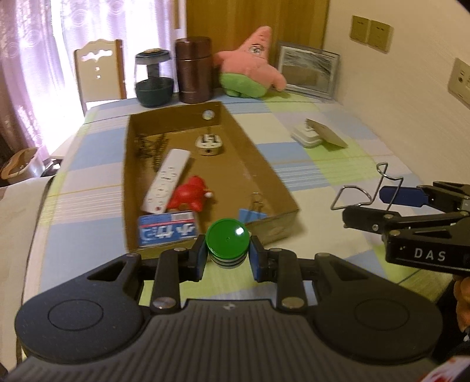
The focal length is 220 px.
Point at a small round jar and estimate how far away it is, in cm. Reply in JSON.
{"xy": [227, 246], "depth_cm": 13.6}
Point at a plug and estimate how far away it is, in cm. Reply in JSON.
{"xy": [209, 144], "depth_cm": 42.9}
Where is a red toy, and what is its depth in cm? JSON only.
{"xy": [191, 195], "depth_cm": 30.8}
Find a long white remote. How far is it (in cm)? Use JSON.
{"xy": [166, 181], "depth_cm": 36.0}
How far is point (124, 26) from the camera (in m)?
1.027
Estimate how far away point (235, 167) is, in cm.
41.3
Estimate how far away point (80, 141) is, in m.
0.468
